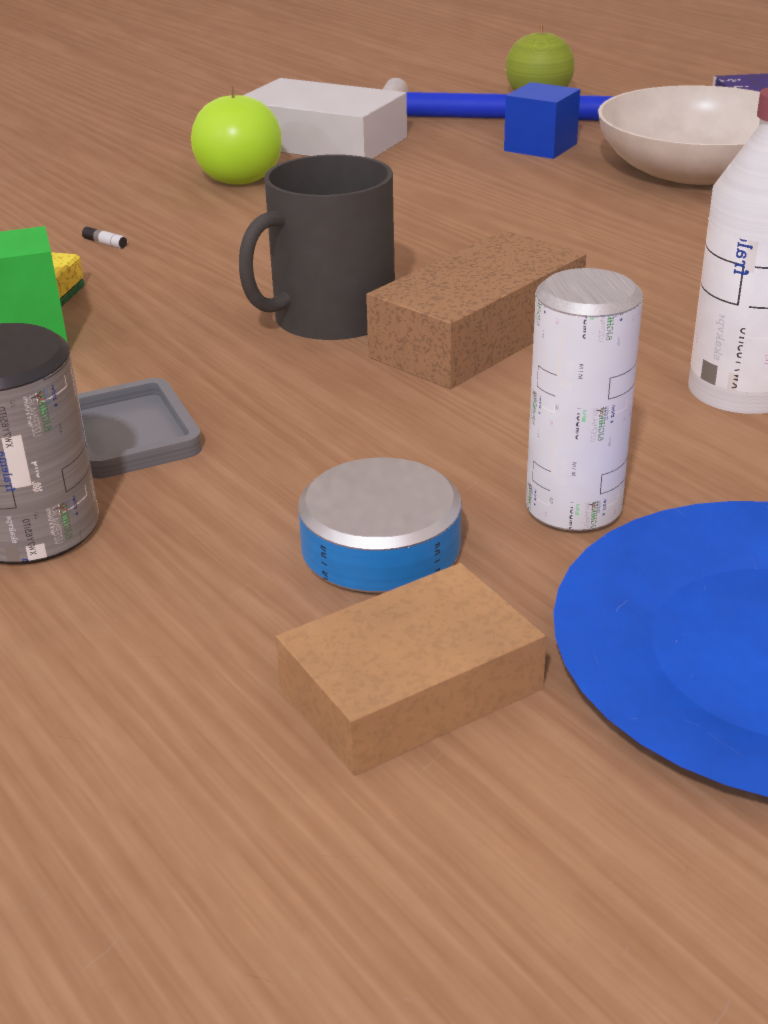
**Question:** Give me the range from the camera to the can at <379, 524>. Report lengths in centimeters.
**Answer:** About 62.4 centimeters.

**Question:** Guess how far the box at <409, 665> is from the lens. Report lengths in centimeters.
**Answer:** About 53.8 centimeters.

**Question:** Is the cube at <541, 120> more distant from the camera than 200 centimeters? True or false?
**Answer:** False.

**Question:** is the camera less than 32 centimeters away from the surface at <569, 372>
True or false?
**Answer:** False.

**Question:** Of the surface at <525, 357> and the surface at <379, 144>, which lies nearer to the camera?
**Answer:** The surface at <525, 357>.

